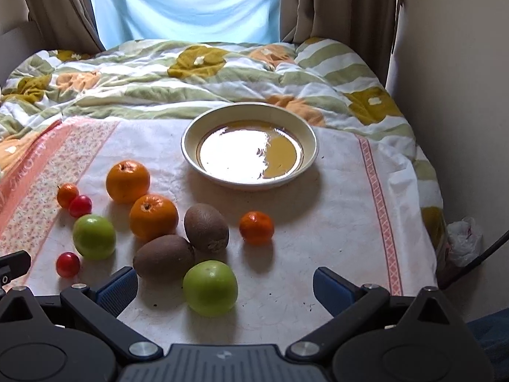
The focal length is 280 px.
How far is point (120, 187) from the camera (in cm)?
33.2
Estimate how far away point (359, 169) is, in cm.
38.0
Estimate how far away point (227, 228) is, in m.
0.286
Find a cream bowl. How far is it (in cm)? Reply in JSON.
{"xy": [271, 115], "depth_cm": 44.4}
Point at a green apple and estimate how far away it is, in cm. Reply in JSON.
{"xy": [210, 286], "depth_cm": 23.4}
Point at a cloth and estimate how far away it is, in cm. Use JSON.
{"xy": [357, 11], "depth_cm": 97.7}
